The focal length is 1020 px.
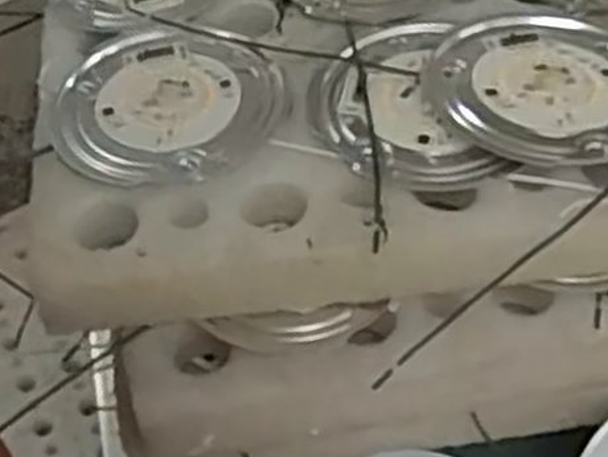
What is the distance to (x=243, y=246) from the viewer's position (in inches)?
16.03

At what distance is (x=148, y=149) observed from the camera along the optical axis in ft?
1.426

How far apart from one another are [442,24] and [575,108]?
0.273 ft

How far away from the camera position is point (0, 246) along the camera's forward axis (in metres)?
1.559

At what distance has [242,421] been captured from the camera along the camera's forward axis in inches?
16.34

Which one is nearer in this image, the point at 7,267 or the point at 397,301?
the point at 397,301

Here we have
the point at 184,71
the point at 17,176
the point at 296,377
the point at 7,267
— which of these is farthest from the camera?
the point at 17,176

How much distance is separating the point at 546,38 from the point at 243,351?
19.4 cm

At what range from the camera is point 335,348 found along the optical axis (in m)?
0.416

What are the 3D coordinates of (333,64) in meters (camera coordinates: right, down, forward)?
(0.013, -0.074, 0.459)

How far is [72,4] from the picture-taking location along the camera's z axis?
510 mm

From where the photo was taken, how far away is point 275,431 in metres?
0.428

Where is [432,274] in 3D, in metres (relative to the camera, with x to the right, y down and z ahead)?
(0.052, 0.018, 0.414)

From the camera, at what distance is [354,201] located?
41.7 centimetres

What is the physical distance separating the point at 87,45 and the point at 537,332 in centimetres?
24.8

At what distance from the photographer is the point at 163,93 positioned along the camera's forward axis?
0.454 m

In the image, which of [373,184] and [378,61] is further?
[378,61]

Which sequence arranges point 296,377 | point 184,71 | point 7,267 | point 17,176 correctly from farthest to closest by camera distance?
point 17,176 → point 7,267 → point 184,71 → point 296,377

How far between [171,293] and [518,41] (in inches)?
7.50

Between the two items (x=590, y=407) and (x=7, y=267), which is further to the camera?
(x=7, y=267)

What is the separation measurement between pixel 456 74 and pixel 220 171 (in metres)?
0.113

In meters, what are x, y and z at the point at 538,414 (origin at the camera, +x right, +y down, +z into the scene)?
(0.104, 0.083, 0.464)

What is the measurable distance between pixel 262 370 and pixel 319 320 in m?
0.034
